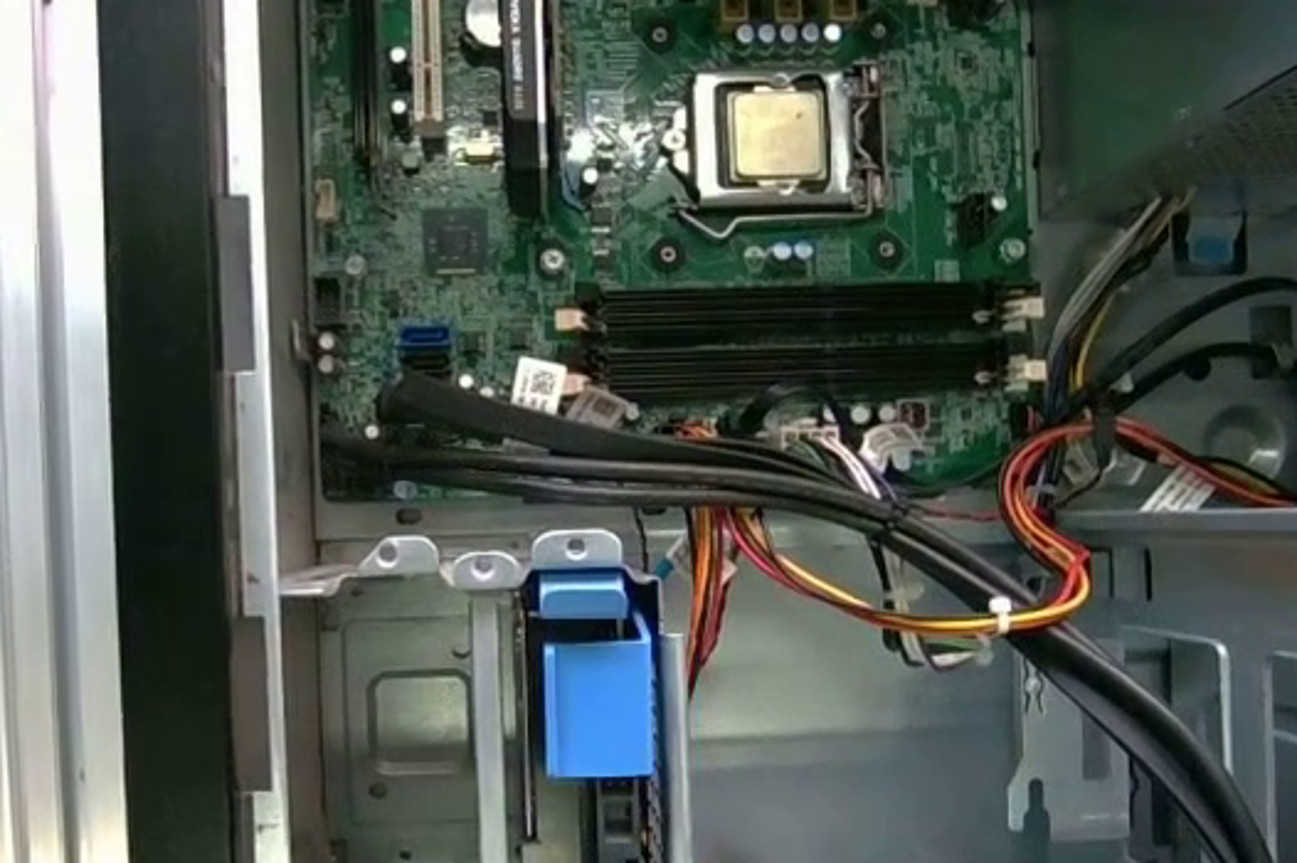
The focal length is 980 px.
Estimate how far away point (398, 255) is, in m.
0.327
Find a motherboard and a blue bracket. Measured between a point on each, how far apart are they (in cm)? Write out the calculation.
Motherboard: at (649, 176), depth ≈ 32.9 cm
Blue bracket: at (600, 681), depth ≈ 18.8 cm
Offset in the image plane ≈ 15.1 cm
Depth offset = 32.9 - 18.8 = 14.1 cm
Straight-line distance = √(offset in the image plane² + depth offset²) = √(15.1² + 14.1²) = 20.7 cm
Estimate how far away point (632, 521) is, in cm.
30.3
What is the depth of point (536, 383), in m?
0.261
